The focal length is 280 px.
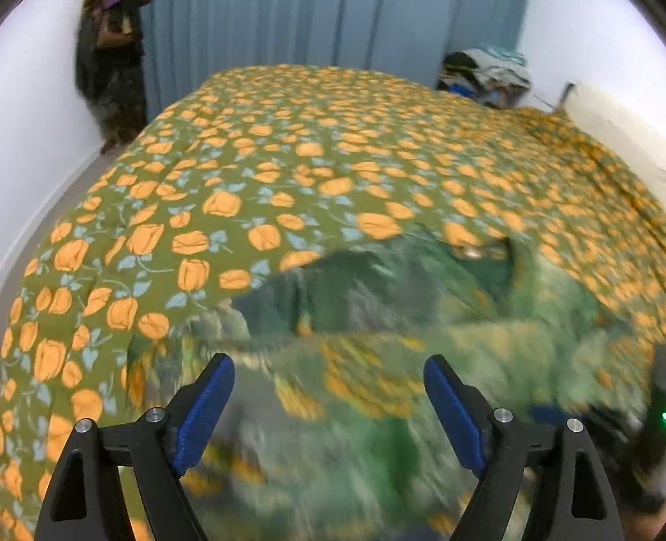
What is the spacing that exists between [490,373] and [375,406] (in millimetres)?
84

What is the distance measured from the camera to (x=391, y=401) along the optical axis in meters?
0.15

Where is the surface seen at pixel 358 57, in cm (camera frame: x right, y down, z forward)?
(19.9, -160.1, 163.9)

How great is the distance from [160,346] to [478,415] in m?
0.19

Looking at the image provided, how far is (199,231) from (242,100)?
0.57 meters

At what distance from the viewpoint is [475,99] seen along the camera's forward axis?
175.8 cm

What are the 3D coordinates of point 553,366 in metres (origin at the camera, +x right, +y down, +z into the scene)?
(0.182, 0.076, 0.166)

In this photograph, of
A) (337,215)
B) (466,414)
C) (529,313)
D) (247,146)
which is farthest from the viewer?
(247,146)

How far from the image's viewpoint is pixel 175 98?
164.3 cm

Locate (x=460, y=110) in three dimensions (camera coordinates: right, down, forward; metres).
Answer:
(0.549, -0.694, 0.973)

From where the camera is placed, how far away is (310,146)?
46.7 centimetres

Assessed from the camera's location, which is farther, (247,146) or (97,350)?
(247,146)

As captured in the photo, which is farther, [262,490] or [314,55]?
[314,55]

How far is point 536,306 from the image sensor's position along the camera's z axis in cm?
24.5

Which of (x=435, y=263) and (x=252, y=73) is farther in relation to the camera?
(x=252, y=73)

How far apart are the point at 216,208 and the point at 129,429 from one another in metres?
0.29

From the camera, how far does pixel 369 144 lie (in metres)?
0.50

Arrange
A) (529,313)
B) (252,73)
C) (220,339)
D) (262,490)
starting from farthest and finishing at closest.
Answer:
(252,73) > (529,313) > (220,339) > (262,490)

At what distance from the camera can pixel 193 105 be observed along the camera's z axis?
550 millimetres

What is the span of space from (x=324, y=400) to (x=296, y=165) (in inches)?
14.07

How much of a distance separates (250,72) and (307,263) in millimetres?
1130

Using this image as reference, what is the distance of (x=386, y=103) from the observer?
0.78m

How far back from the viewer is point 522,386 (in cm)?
15.5
